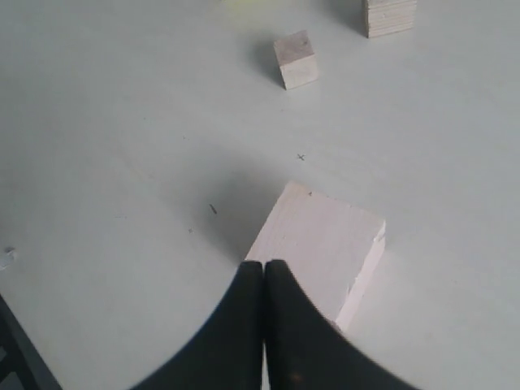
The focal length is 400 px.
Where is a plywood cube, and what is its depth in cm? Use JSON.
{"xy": [387, 16], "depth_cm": 43.7}
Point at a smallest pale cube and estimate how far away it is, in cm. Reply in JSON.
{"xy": [293, 49], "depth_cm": 43.3}
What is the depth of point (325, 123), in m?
0.428
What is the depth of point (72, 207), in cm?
46.7
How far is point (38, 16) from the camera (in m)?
0.662
